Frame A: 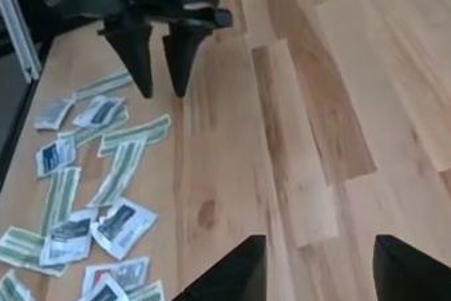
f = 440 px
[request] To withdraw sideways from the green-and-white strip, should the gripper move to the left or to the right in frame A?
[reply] Right
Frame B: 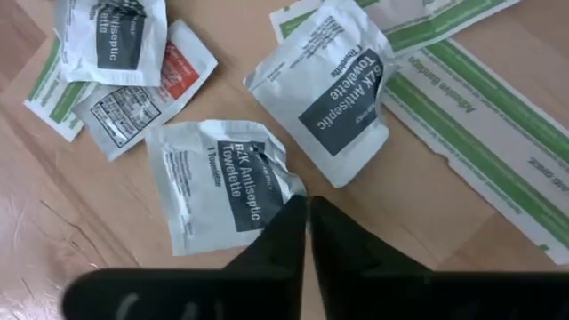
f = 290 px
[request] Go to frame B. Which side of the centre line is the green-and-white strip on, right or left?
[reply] Right
